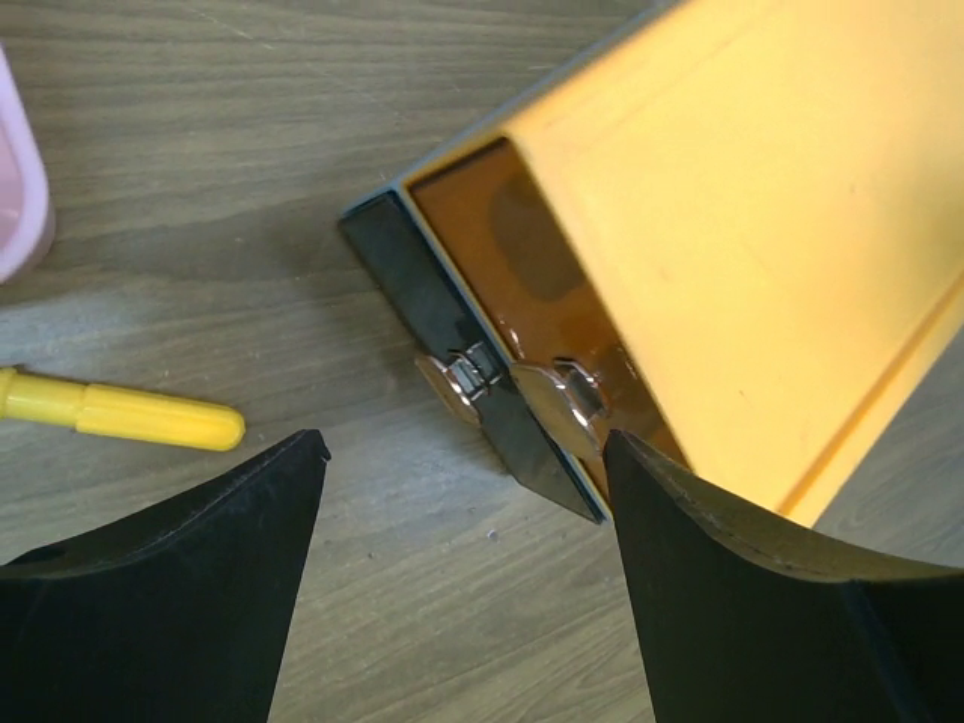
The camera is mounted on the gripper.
- To tap the yellow handle on the edge farthest from the gripper, which edge should the gripper aim for, left or right as seen by the camera?
- left
- If the gripper pushed the yellow handle sideways away from itself, which way would the yellow handle slide, right or left, from the camera's view?
- left
